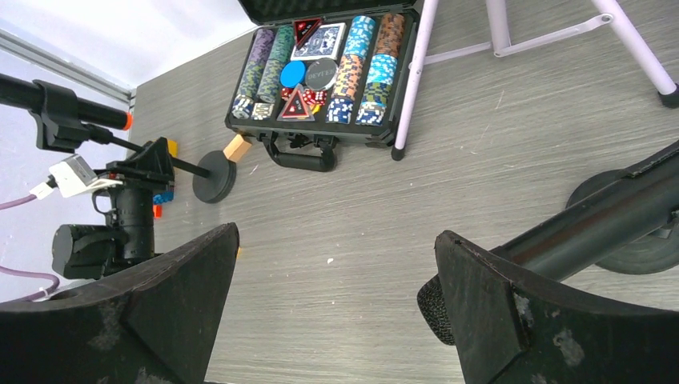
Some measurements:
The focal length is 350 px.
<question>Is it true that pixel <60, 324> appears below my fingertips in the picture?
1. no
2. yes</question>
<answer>2. yes</answer>
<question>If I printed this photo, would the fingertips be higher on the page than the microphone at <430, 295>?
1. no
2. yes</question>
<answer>2. yes</answer>
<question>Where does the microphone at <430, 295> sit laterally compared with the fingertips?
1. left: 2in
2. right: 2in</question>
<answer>2. right: 2in</answer>
